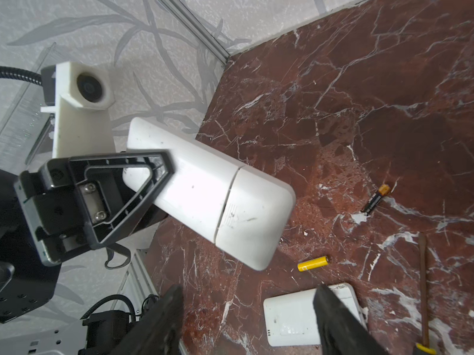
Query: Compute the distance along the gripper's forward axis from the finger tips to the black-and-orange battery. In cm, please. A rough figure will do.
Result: 15 cm
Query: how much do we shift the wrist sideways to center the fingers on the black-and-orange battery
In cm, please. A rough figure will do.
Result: 17 cm right
